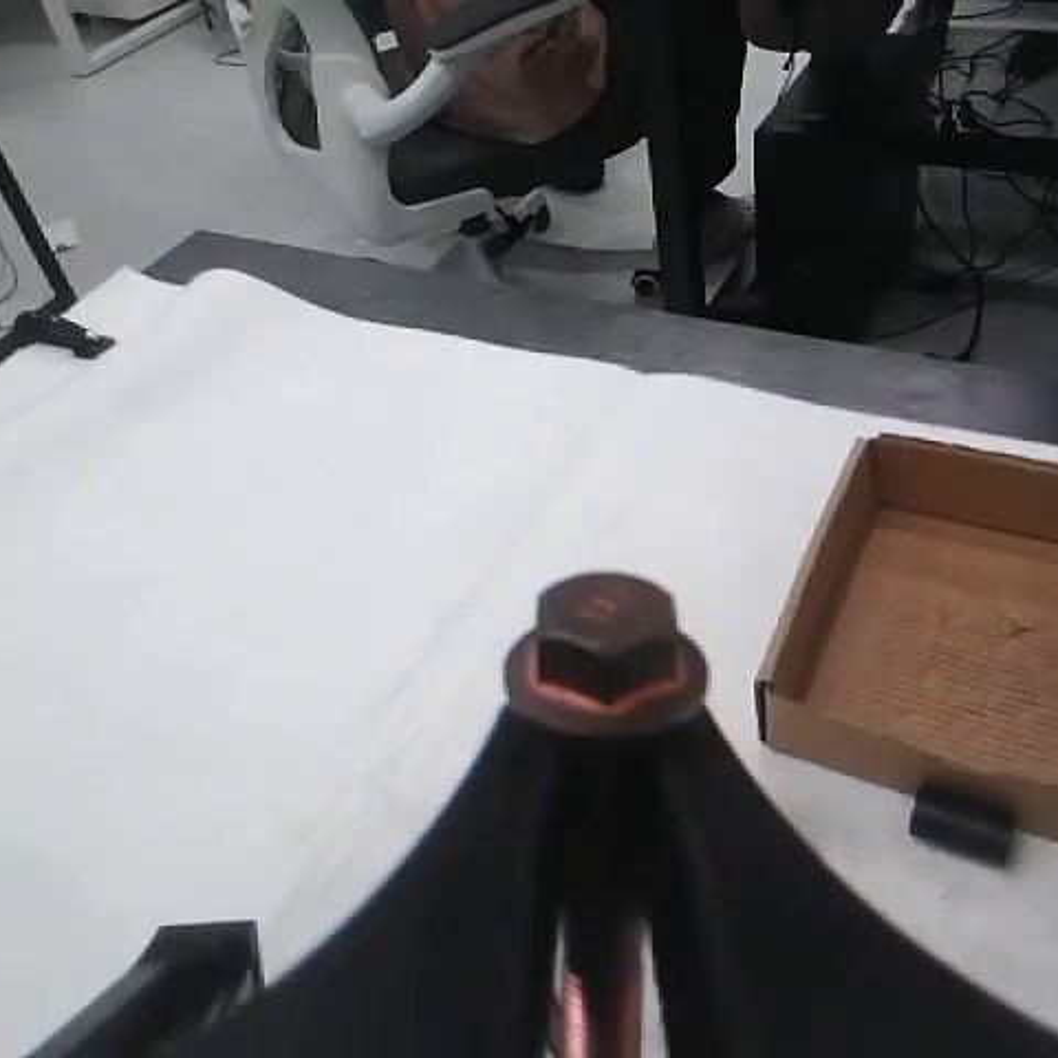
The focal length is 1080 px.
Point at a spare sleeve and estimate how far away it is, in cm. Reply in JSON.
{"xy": [968, 823], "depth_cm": 38.3}
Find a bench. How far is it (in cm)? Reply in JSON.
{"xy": [228, 508], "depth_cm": 57.5}
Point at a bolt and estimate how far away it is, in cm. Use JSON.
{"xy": [605, 657], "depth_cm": 10.1}
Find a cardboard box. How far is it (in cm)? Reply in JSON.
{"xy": [997, 472], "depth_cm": 48.5}
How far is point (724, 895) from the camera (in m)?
0.08
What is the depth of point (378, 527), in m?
0.55
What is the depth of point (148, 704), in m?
0.48
